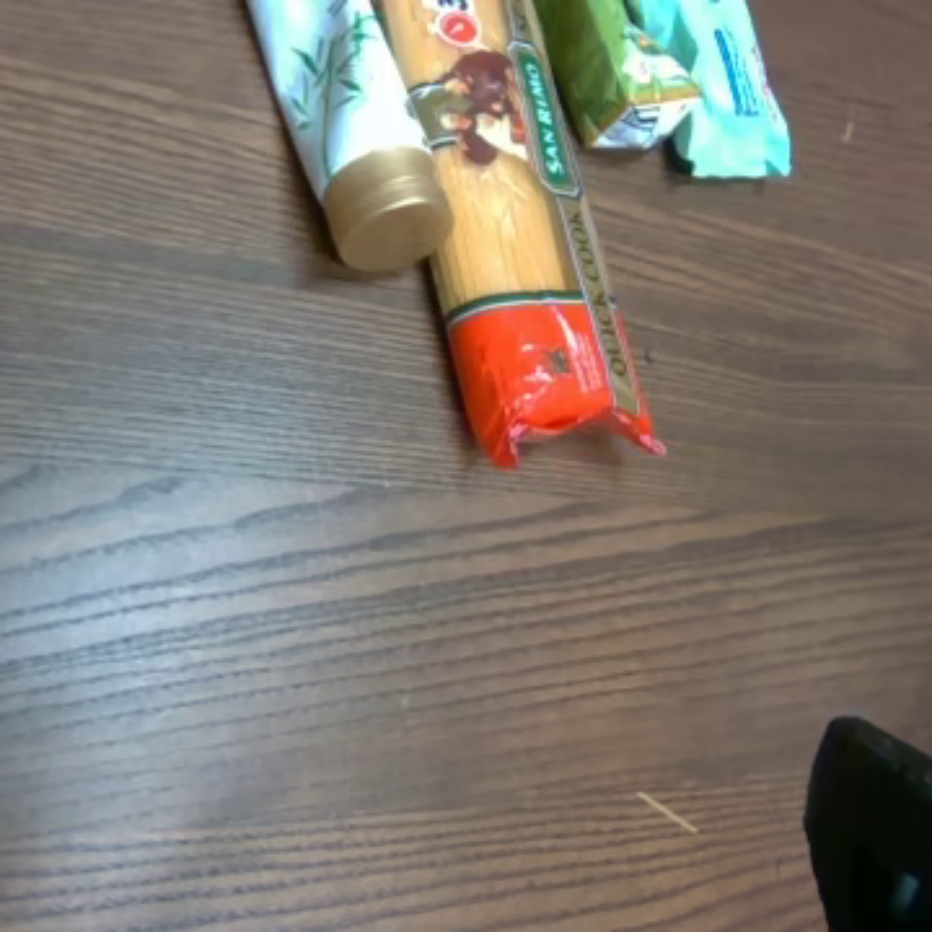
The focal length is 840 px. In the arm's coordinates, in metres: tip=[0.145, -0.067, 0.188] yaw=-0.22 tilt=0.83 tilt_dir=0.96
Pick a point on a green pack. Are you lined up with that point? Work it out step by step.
Green pack: pixel (627, 86)
Where the gripper would land if lowered straight down: (109, 736)
Gap right in the image ~ 0.203 m
Gap up in the image ~ 0.292 m
Image right, in the arm's axes = (cos(yaw), sin(yaw)) = (cos(-0.22), sin(-0.22)) = (0.976, -0.218)
Image up, in the arm's axes = (-sin(yaw), cos(yaw)) = (0.218, 0.976)
Move = gap right * image right + gap up * image up = 0.203 * (0.976, -0.218) + 0.292 * (0.218, 0.976) = (0.262, 0.241) m
Goal = tip + move = (0.145, -0.067) + (0.262, 0.241) = (0.407, 0.174) m
Distance to move = sqrt(0.262**2 + 0.241**2) = 0.356 m
Lined up (within 0.02 m)? 0.356 >= 0.02, so no
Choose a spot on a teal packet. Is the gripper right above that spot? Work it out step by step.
Teal packet: pixel (731, 141)
Where the gripper would land if lowered straight down: (109, 736)
Gap right in the image ~ 0.285 m
Gap up in the image ~ 0.299 m
Image right, in the arm's axes = (cos(yaw), sin(yaw)) = (cos(-0.22), sin(-0.22)) = (0.976, -0.218)
Image up, in the arm's axes = (-sin(yaw), cos(yaw)) = (0.218, 0.976)
Move = gap right * image right + gap up * image up = 0.285 * (0.976, -0.218) + 0.299 * (0.218, 0.976) = (0.343, 0.230) m
Goal = tip + move = (0.145, -0.067) + (0.343, 0.230) = (0.488, 0.163) m
Distance to move = sqrt(0.343**2 + 0.230**2) = 0.413 m
Lined up (within 0.02 m)? 0.413 >= 0.02, so no
